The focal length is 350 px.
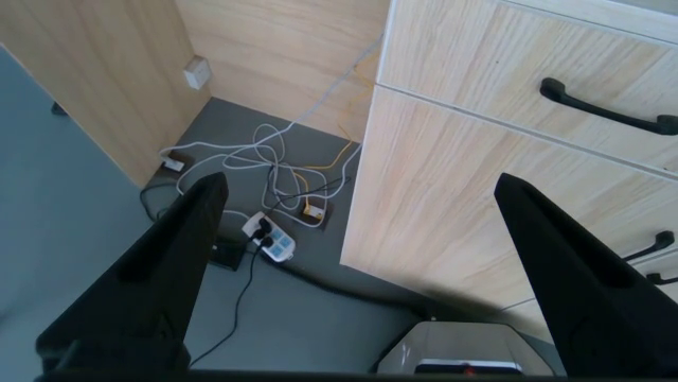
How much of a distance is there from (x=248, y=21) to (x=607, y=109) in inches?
32.96

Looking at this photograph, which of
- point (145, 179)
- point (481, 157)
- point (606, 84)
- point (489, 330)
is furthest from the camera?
point (145, 179)

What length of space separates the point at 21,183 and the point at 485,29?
1294 millimetres

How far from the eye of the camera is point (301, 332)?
888 mm

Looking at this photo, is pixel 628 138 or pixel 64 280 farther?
pixel 64 280

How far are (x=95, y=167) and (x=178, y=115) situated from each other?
297 mm

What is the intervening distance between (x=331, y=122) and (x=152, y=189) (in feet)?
1.90

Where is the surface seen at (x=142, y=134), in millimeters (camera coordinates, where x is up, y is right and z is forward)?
(169, -548, 973)

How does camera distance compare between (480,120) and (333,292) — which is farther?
(333,292)

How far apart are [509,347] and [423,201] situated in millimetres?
393

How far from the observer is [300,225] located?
1.02 meters

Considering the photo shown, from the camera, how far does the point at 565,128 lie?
34.5 centimetres

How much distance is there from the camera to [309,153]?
1.13 metres

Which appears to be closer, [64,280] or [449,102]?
[449,102]

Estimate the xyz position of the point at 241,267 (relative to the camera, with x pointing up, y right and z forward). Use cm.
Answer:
(-20.1, -26.4, 94.9)

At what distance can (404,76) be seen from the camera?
36.3cm

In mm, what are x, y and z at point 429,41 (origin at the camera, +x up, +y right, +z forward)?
(141, 85, 320)

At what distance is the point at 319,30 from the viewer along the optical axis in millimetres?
841

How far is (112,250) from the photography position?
37.24 inches

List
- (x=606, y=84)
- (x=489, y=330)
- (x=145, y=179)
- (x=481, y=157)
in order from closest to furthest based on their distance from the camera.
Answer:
(x=606, y=84) → (x=481, y=157) → (x=489, y=330) → (x=145, y=179)

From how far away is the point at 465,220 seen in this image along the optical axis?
551 mm

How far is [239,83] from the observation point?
1.10m

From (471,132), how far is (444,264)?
15.65 inches
